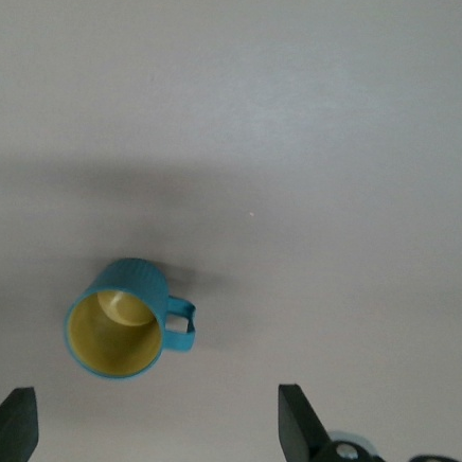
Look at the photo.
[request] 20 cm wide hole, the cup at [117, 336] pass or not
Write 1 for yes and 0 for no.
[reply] 1
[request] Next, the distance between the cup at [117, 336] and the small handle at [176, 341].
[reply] approximately 7.2 cm
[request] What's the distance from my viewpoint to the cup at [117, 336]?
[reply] approximately 40.5 cm
